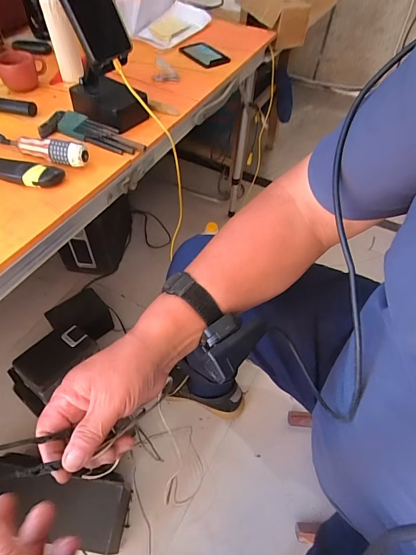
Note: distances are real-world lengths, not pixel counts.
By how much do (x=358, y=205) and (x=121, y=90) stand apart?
477 mm

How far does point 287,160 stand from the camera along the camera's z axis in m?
1.56

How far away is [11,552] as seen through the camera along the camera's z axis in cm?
17.8

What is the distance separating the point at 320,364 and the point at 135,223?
86.0 cm

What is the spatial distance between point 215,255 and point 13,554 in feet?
0.88

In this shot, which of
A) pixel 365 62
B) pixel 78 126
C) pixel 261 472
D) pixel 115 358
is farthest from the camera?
pixel 365 62

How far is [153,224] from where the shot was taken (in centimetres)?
116.4

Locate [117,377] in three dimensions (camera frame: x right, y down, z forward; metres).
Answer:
(-0.076, 0.084, 0.267)

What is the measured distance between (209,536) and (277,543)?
0.14 metres

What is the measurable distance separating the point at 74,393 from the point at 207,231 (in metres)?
0.66

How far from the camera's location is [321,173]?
0.31m

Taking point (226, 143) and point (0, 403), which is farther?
point (226, 143)

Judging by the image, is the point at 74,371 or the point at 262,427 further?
the point at 262,427

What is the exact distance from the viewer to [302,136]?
5.271 feet

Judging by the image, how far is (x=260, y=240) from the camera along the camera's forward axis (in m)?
0.33

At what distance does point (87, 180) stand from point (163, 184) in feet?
2.71

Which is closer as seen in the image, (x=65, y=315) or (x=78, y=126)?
(x=78, y=126)

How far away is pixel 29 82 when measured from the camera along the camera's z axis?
2.115 feet

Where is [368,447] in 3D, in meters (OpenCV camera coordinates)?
(0.126, 0.138, 0.266)

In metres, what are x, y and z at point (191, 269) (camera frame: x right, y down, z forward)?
(-0.018, -0.004, 0.334)

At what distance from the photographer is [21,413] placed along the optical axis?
2.500ft

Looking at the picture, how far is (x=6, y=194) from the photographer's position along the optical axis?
1.492 ft

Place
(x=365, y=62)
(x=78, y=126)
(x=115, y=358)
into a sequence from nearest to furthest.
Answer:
(x=115, y=358) → (x=78, y=126) → (x=365, y=62)
